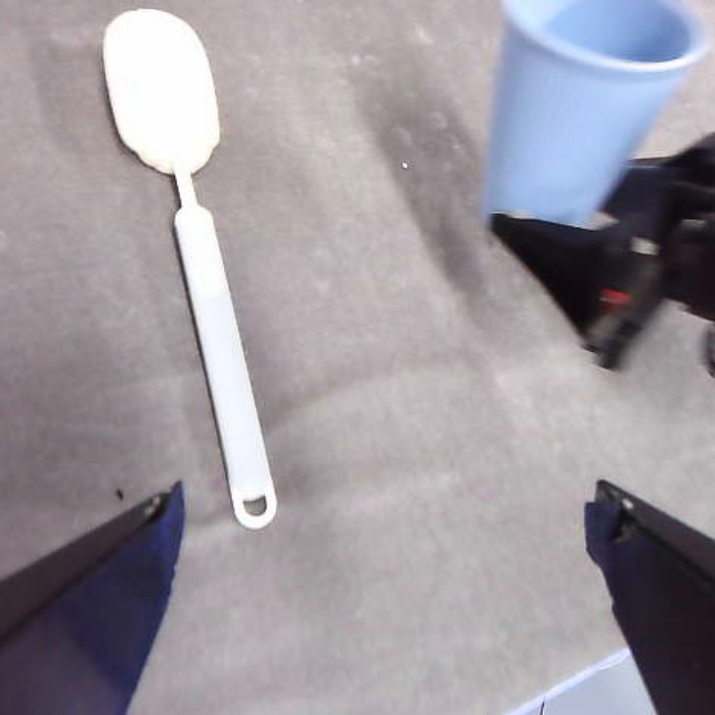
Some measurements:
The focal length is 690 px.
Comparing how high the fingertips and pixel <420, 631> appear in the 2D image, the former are higher.
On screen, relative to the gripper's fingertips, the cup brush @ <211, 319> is higher.
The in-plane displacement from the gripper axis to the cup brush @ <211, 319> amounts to 3.4 inches left and 1.0 inches down.
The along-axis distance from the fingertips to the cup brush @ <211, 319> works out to 8.3 inches.
